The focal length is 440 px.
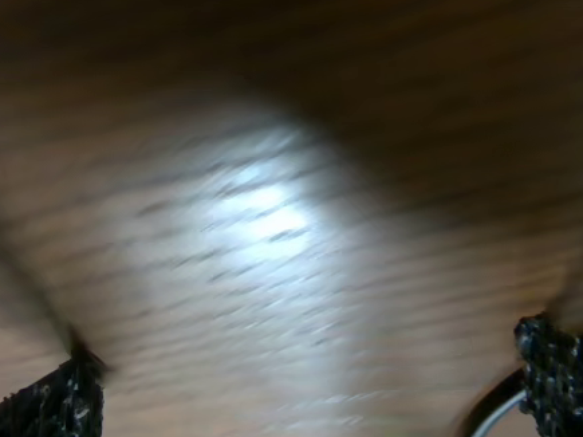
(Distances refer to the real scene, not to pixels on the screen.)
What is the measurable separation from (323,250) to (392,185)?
0.017 m

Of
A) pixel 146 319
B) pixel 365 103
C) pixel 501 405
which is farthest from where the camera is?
pixel 501 405

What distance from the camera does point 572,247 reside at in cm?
7.9

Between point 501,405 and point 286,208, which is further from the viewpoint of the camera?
point 501,405

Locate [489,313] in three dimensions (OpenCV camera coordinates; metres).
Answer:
(0.041, 0.020, 0.089)

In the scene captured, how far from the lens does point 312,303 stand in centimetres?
8.6

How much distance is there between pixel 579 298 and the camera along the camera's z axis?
87 millimetres

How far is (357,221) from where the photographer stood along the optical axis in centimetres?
7.4

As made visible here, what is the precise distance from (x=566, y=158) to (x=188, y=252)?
64 mm

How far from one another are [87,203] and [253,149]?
2.9 cm

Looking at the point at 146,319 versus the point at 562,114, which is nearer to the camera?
the point at 562,114

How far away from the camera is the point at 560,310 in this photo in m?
0.089

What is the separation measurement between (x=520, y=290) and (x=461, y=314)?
1.2cm

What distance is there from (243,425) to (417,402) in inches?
1.81

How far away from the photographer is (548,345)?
0.280 feet

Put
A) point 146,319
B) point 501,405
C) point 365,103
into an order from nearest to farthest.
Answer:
1. point 365,103
2. point 146,319
3. point 501,405

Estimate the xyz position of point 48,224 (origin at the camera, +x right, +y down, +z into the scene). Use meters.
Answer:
(-0.040, 0.001, 0.072)

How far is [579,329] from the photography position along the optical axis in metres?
0.094

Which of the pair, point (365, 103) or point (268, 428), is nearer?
point (365, 103)

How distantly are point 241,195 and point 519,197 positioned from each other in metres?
0.046

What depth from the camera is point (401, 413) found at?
11.3 centimetres

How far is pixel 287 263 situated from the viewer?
0.079m

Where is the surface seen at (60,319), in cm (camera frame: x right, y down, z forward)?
(-4.6, 2.0, 8.6)
